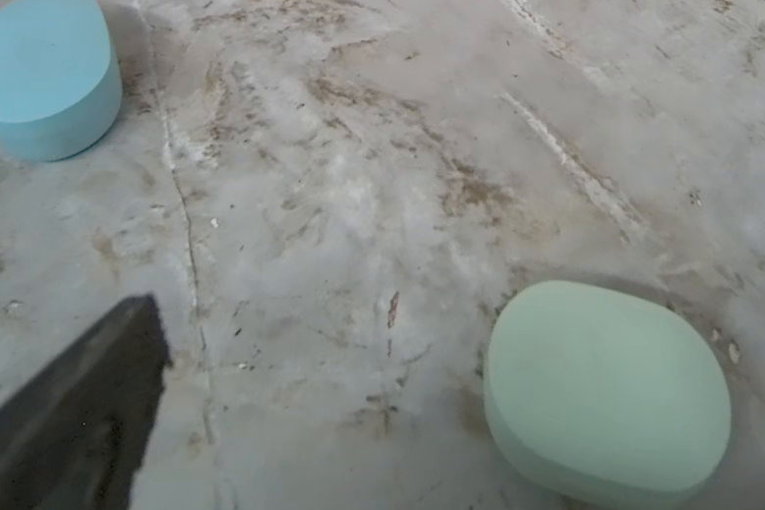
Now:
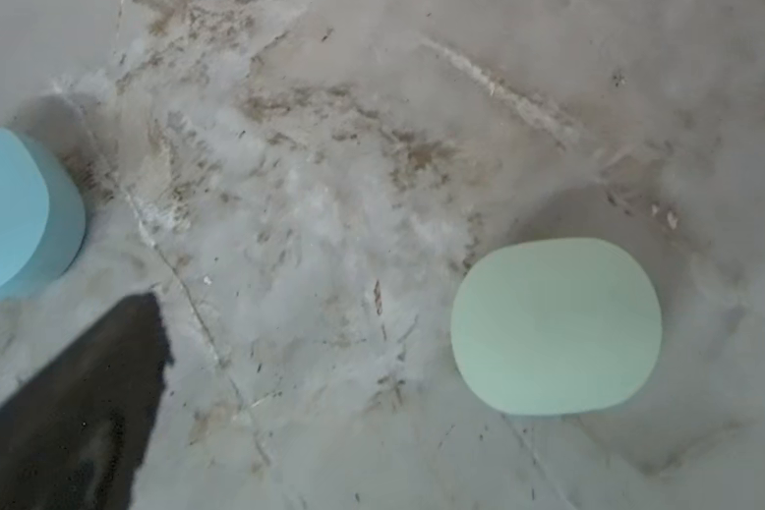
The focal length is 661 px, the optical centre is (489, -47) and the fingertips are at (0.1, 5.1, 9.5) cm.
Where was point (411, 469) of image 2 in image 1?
out of view
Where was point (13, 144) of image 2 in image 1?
[95, 17]
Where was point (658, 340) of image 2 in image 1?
[720, 451]
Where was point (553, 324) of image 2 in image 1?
[606, 377]
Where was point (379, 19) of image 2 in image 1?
[466, 62]
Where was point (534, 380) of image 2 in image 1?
[574, 429]
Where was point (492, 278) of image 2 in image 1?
[547, 305]
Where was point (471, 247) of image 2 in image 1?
[508, 296]
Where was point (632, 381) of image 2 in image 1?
[688, 479]
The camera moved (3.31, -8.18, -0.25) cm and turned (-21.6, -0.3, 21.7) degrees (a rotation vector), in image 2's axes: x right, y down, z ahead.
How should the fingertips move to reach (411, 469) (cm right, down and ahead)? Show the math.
Match in image 1: out of view, so can't triangulate
Estimated depth ≈ 19.5 cm
Right of the camera ≈ -2.3 cm
Down from the camera ≈ 14.2 cm
Offset = (right, down, depth) - fingertips = (-2.3, 14.2, 19.5) - (0.1, 5.1, 9.5) = (-2.4, 9.1, 10.0) cm
Would closing now pinch that exact spot? no
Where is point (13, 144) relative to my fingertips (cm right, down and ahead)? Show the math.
Match in image 1: (95, 17)
Lens distortion: small
Corrected for the turn = (95, 17) rotated by (21.6, 0.3, -21.7) degrees = (107, -88)
Shift in y = -88 - 144 = -232 px
Pixels from centre = -88 - (-47) = -41 px
Depth = (focal length · move down - pixels from centre · move ahead) / shift = (661 · (-8.18) - (-41) · (-0.25)) / (-232) = (-5406.98 - 10.25) / (-232) = -5417.23 / (-232) = 23.4 cm
Right of the camera ≈ -16.9 cm
Down from the camera ≈ 6.3 cm
Offset = (right, down, depth) - fingertips = (-16.9, 6.3, 23.4) - (0.1, 5.1, 9.5) = (-17.0, 1.2, 13.9) cm
Would closing now pinch that exact spot? no
